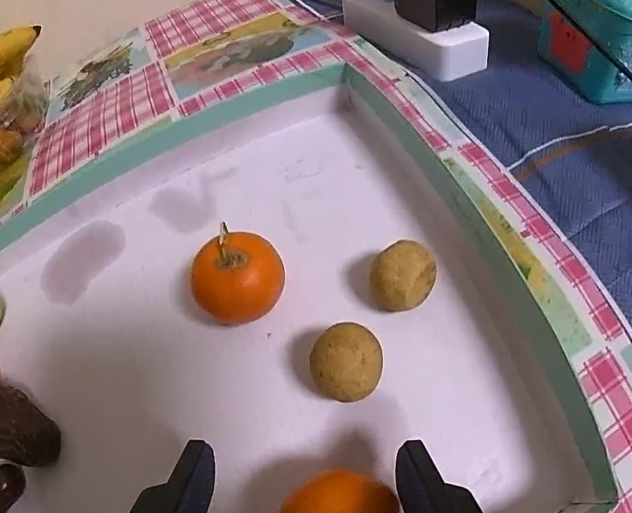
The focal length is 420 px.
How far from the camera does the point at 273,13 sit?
1.099ft

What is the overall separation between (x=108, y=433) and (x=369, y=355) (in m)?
0.113

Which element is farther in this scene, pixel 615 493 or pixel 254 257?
pixel 254 257

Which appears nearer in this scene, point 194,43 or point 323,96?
point 323,96

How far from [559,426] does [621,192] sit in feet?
0.433

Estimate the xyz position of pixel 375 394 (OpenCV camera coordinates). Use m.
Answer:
(0.021, 0.048, 0.139)

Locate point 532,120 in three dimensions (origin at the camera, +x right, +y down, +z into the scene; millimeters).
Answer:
(121, -83, 206)

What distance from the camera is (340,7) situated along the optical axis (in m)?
0.323

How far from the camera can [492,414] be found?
0.128 metres

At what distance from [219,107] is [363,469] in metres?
0.182

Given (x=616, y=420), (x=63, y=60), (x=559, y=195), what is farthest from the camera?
(x=63, y=60)

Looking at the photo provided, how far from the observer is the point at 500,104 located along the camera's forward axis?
218 mm

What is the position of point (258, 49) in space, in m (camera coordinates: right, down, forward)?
(-0.040, -0.154, 0.276)

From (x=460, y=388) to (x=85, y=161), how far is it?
0.258m

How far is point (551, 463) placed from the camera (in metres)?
0.114

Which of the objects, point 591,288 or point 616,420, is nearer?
point 616,420

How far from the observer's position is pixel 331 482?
0.102 meters

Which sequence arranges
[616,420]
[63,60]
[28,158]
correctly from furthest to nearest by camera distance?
[63,60] > [28,158] > [616,420]

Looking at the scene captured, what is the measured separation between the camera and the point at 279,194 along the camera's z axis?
7.73 inches

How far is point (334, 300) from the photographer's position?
162mm

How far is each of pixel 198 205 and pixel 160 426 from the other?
109 millimetres

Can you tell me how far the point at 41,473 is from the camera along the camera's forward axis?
13.9cm

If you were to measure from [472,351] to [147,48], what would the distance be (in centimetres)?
38.8
